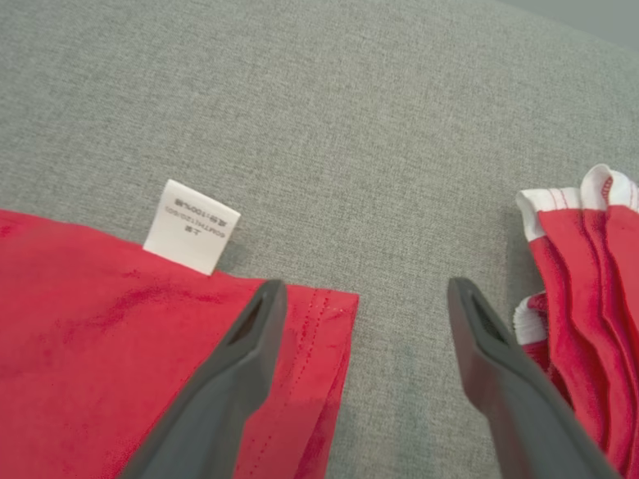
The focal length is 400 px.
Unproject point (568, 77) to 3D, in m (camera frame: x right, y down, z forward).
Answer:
(0.158, -0.104, 0.249)

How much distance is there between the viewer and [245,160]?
18.9cm

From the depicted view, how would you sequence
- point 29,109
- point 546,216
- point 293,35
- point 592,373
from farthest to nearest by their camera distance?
point 293,35, point 29,109, point 546,216, point 592,373

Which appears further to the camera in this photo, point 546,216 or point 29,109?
point 29,109

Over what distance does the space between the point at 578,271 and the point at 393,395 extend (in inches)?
3.46

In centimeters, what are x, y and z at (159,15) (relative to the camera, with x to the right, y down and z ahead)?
(-8.2, -11.5, 21.6)

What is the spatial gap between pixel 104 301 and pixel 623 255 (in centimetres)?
19.6

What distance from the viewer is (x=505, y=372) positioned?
2.90 inches

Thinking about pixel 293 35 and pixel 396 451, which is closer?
pixel 396 451

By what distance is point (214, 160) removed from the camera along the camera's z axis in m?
0.187

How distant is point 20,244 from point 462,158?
195mm

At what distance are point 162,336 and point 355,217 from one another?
0.094 m

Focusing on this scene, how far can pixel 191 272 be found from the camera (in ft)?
0.511

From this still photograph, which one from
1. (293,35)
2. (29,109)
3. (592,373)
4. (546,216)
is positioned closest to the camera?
(592,373)

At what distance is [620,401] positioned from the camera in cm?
12.7

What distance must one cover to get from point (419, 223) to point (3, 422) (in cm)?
17.8

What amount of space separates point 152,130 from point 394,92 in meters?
0.122

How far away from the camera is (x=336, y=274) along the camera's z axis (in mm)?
176

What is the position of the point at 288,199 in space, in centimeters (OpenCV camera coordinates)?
(-1.4, -1.8, 18.5)

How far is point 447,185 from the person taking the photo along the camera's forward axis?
200 millimetres

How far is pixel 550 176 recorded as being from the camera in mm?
212

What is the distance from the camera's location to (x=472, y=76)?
0.234 metres

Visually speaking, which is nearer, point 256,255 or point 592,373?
point 592,373
